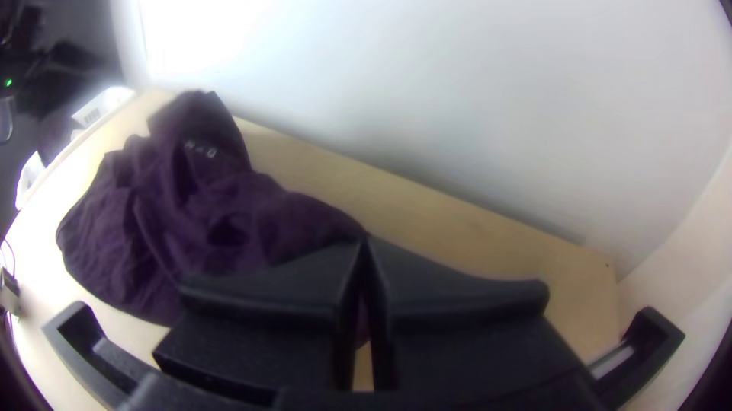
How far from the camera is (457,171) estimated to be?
46.2cm

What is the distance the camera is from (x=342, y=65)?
42.8 cm

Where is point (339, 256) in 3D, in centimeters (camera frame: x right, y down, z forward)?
(-0.8, 2.4, 7.3)

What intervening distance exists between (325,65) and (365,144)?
0.567 feet

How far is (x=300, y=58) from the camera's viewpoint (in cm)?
45.3

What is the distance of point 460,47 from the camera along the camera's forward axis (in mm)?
331

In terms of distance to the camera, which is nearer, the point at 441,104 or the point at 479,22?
the point at 479,22

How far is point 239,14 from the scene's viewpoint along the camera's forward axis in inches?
17.28

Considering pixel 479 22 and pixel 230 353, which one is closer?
pixel 230 353

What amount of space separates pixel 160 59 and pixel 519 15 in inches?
41.77

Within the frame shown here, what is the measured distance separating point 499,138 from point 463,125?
67 millimetres

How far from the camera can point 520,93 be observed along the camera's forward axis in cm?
33.2

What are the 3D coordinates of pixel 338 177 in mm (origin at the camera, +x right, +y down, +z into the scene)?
(-42, 5, 388)

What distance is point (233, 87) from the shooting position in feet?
1.91

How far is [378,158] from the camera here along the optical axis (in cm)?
52.2

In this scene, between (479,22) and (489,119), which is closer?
(479,22)

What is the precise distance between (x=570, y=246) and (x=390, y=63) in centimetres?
43.3
